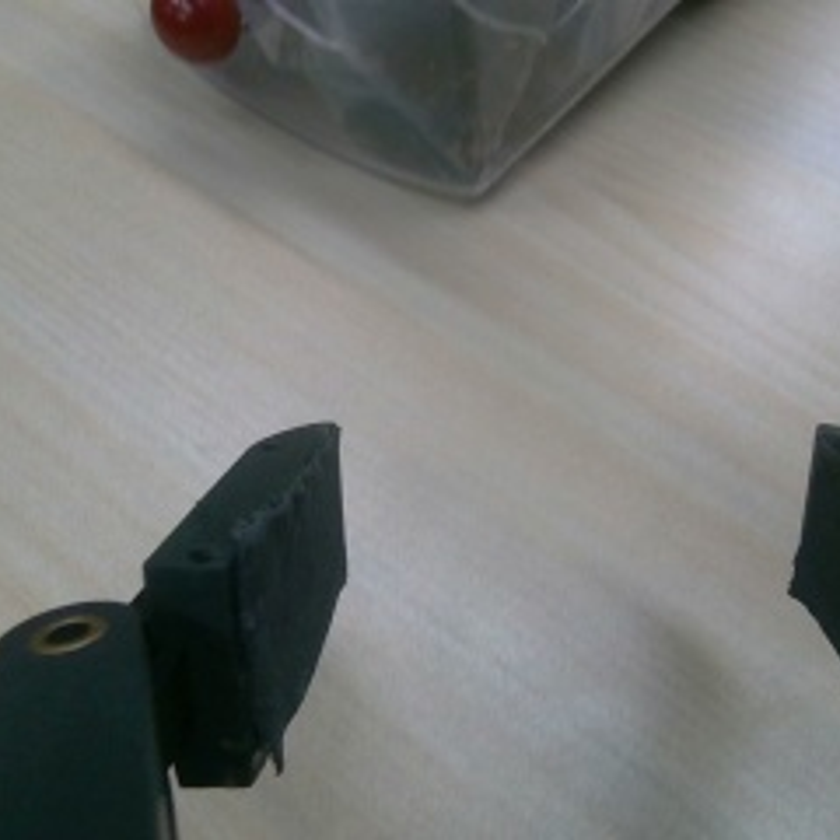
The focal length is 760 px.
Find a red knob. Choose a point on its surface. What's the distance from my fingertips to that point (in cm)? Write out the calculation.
Where the fingertips would meet: pixel (562, 478), depth ≈ 11.2 cm
Red knob: pixel (208, 43), depth ≈ 15.6 cm
Forward = object depth - fingertip depth = 15.6 - 11.2 = 4.4 cm
Right of the fingertips ≈ -7.0 cm
Down from the fingertips ≈ -8.7 cm
Straight-line distance = √(forward² + right² + down²) = √(4.4² + (-7.0)² + (-8.7)²) = 12.0 cm
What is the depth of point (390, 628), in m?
0.125
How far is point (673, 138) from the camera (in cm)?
19.8
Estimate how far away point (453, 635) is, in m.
0.125
